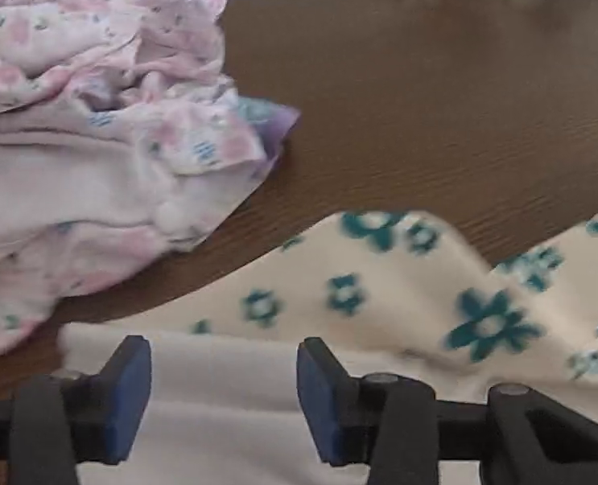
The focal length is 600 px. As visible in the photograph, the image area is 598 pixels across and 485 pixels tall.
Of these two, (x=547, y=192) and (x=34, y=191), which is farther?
(x=547, y=192)

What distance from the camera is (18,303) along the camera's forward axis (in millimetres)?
219

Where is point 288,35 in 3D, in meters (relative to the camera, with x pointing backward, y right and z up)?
(-0.450, -0.006, 0.161)

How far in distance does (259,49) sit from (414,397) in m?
0.376

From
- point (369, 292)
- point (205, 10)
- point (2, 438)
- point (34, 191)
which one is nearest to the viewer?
point (2, 438)

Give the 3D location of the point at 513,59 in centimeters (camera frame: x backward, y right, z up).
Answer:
(-44.3, 17.5, 14.3)

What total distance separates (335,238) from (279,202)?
0.279ft

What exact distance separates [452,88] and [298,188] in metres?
0.161

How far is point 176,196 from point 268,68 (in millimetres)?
174

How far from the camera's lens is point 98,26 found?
285 millimetres

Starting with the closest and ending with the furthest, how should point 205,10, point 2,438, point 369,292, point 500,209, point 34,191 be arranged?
point 2,438 → point 369,292 → point 34,191 → point 500,209 → point 205,10

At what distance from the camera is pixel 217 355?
188 mm

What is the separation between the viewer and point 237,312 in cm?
21.3

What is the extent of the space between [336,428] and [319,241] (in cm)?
12.2

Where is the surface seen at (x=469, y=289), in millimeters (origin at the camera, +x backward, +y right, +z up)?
(-202, 59, -16)

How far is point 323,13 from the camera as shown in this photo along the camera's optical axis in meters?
0.489

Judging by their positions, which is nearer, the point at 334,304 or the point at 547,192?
the point at 334,304

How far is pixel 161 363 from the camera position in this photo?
0.610ft

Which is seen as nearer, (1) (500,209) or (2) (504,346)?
(2) (504,346)

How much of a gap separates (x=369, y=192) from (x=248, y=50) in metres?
0.185

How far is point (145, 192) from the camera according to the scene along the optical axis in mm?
256

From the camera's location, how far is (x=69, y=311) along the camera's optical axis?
0.235m

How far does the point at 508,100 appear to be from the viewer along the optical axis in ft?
1.288
